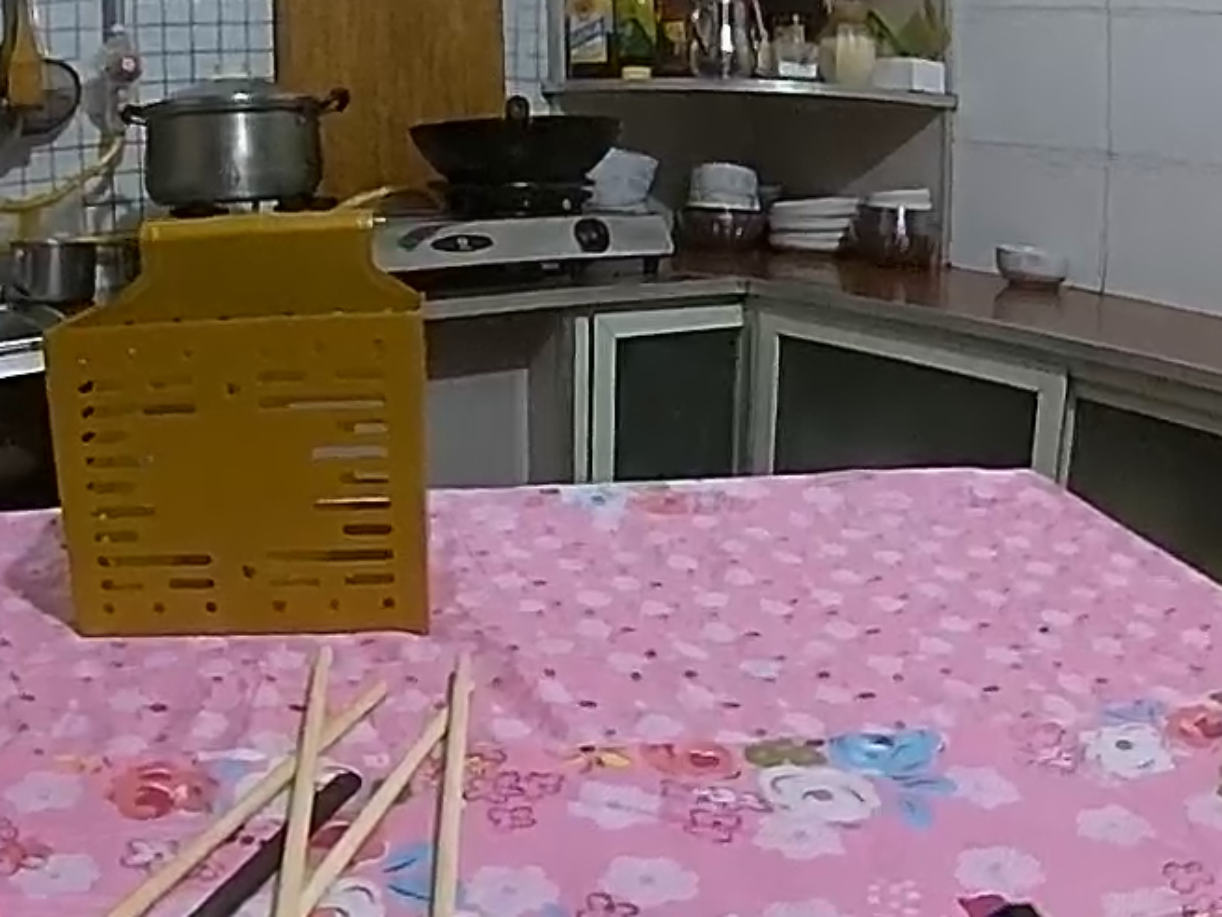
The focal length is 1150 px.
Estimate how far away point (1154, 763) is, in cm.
34.2
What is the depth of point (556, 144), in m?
1.562
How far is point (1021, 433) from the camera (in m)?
1.264
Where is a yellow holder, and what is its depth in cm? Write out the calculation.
Position in the image: (244, 476)
Opposite edges: (53, 423), (425, 419)
Span in the image = √((425 - 53)² + (423 - 419)²) = 372 px
Actual span ≈ 15.0 cm
Distance from the camera = focal length · actual span / span in the image = 1150 · 15.0 / 372 = 46.4 cm
